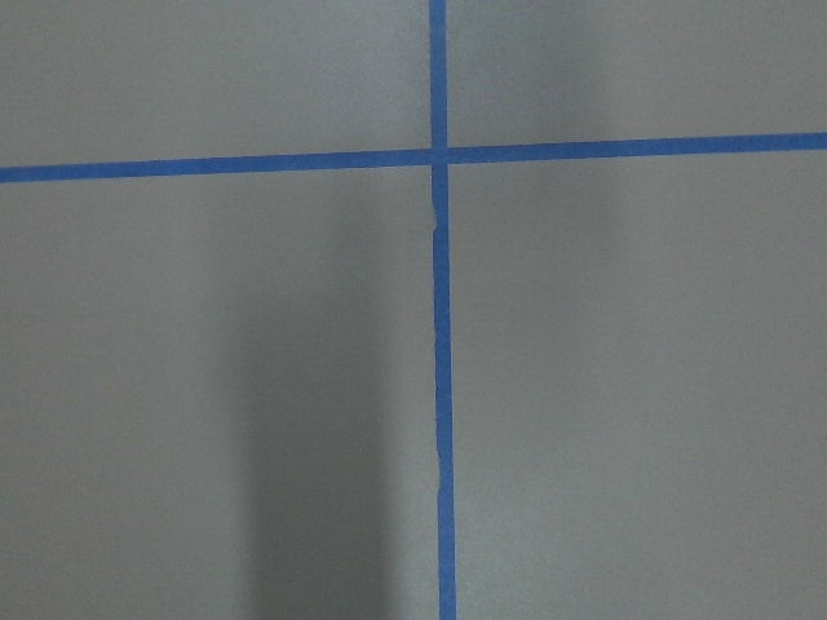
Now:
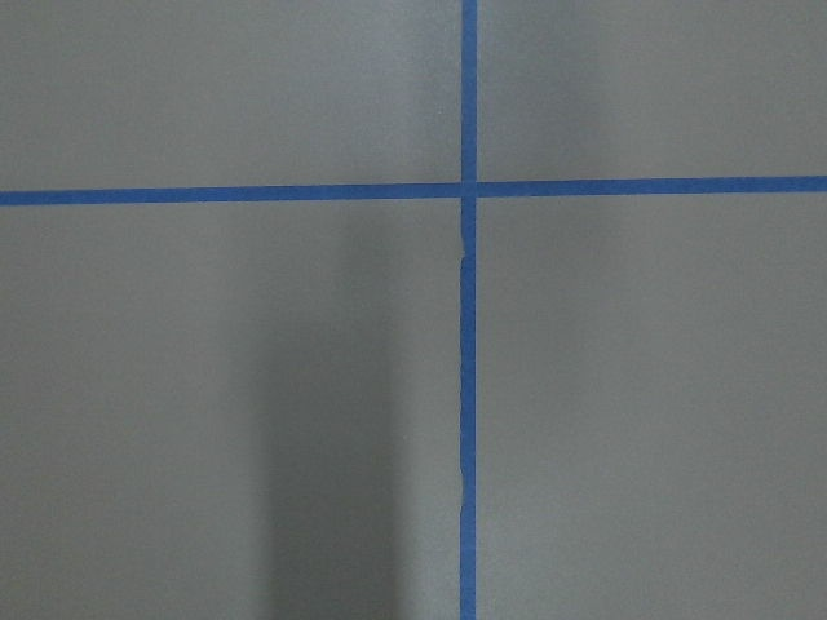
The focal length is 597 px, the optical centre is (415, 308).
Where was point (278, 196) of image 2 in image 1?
[238, 168]
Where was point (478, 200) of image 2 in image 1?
[450, 167]
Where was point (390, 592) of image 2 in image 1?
[367, 580]
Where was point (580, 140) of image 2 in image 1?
[558, 99]
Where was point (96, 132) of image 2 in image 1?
[44, 104]
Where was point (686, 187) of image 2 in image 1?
[671, 148]
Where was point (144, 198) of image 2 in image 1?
[96, 173]
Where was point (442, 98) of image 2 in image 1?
[410, 58]
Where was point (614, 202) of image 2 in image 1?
[594, 165]
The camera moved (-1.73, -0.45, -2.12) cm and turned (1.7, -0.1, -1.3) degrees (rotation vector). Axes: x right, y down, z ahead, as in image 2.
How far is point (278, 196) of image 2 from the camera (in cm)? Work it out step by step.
In image 1: (238, 168)
Lens distortion: small
With the camera's turn undone = (238, 168) rotated by (-1.7, 0.1, 1.3) degrees = (243, 183)
Parallax in x = 243 - 278 = -35 px
Pixels from centre = 243 - 415 = -172 px
Depth = (focal length * move right - pixels from centre * move ahead) / parallax = (597 * (-1.73) - (-172) * (-2.12)) / (-35) = (-1032.81 - 364.64) / (-35) = -1397.45 / (-35) = 39.9 cm
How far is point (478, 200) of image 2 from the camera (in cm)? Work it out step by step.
In image 1: (450, 167)
Lens distortion: small
With the camera's turn undone = (450, 167) rotated by (-1.7, 0.1, 1.3) degrees = (454, 186)
Parallax in x = 454 - 478 = -24 px
Pixels from centre = 454 - 415 = 39 px
Depth = (focal length * move right - pixels from centre * move ahead) / parallax = (597 * (-1.73) - 39 * (-2.12)) / (-24) = (-1032.81 - (-82.68)) / (-24) = -950.13 / (-24) = 39.6 cm
